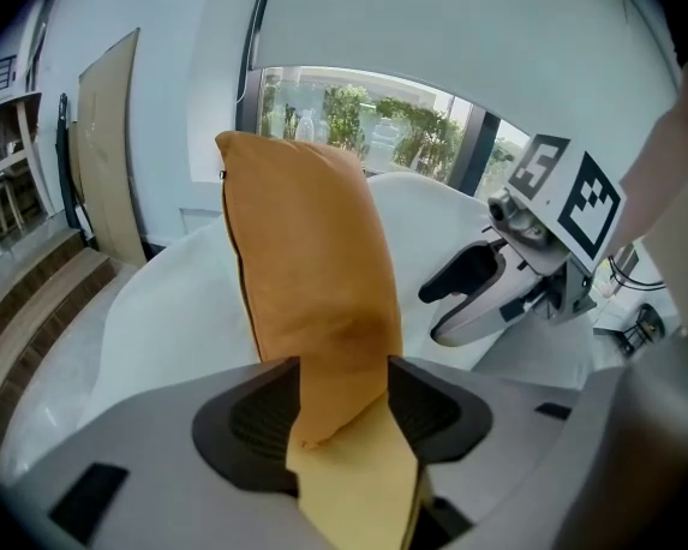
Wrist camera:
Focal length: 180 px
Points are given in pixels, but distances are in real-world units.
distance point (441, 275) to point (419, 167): 29.0 inches
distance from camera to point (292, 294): 6.4 inches
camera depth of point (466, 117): 19.4 inches
